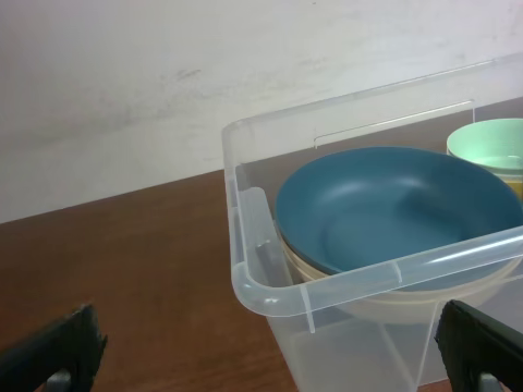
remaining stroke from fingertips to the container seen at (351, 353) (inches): 3
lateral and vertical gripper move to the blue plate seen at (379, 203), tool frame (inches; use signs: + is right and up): 4, -4
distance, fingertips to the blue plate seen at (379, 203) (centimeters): 30
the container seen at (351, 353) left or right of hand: right
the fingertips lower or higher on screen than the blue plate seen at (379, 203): lower
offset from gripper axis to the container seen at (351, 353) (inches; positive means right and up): 2, -4
